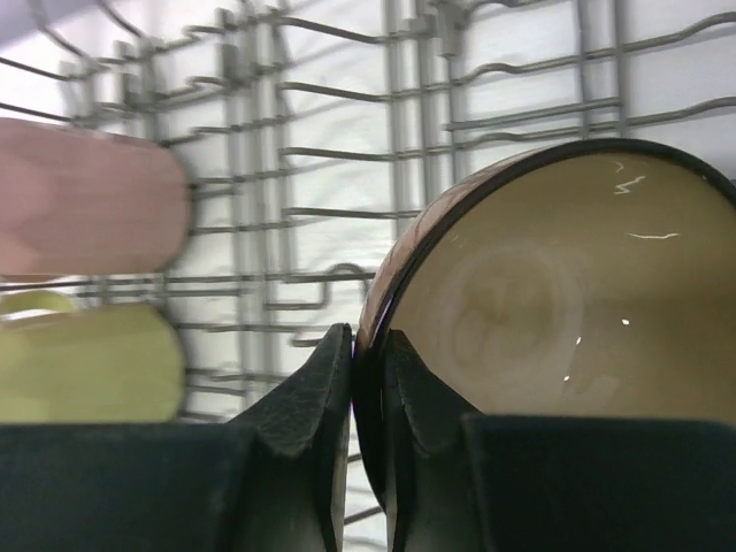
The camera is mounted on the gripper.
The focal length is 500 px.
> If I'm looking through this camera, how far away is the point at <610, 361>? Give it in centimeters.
About 16.0 centimeters.
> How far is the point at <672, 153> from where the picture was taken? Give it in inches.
It's about 5.1 inches away.
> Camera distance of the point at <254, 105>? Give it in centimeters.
It's roughly 28.3 centimeters from the lens.
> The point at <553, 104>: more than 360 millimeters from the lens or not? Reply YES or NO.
NO
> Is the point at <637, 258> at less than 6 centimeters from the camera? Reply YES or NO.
NO
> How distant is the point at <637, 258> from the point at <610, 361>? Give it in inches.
That's roughly 1.4 inches.
